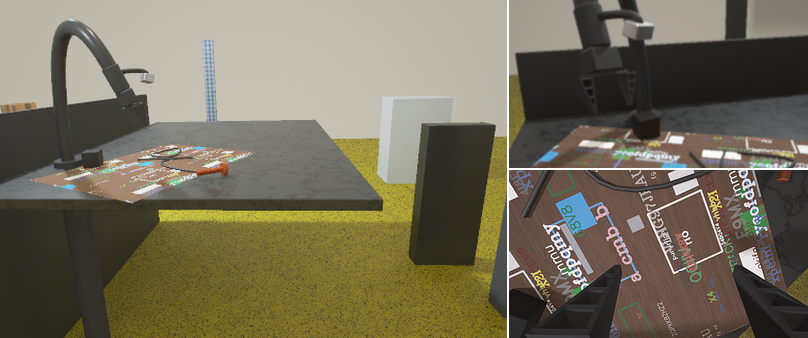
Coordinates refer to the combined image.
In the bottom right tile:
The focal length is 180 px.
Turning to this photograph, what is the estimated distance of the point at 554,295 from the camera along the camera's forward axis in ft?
0.900

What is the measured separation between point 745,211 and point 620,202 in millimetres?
189

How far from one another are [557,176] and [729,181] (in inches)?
9.58

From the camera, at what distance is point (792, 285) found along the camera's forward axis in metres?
1.154

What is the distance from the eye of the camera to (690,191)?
25.9 cm

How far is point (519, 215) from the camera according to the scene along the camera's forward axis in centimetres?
24.4

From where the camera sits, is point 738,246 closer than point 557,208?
No

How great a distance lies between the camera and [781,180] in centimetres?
24.6

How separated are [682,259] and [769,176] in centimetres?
18.1

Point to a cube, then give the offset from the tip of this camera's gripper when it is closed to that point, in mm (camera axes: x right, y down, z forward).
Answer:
(523, 313), offset (-192, 68, 113)

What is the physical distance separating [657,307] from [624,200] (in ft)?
0.590

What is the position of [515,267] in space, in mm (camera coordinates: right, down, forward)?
(-210, 20, 260)

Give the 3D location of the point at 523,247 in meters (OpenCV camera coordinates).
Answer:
(-0.195, -0.010, 0.254)

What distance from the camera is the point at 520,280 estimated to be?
265mm

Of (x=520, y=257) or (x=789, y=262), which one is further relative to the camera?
(x=789, y=262)

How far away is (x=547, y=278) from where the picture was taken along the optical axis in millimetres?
268

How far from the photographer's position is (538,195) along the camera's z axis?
0.241m
